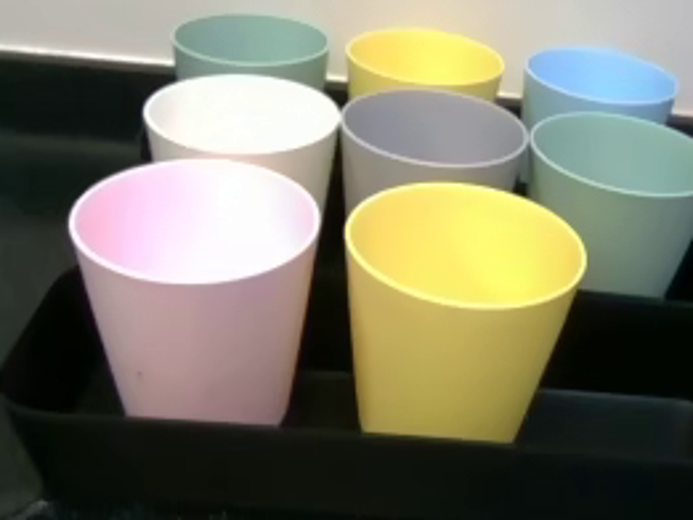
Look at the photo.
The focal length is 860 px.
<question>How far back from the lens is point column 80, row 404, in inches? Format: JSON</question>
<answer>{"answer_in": 12.8}</answer>
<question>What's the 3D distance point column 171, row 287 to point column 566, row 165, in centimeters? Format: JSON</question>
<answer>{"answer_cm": 20.0}</answer>
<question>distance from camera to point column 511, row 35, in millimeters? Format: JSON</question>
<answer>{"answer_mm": 521}</answer>
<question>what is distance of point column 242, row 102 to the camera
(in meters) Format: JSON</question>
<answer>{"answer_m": 0.370}</answer>
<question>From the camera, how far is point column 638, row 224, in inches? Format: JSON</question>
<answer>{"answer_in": 12.9}</answer>
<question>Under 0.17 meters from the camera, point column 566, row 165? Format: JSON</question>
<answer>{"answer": false}</answer>
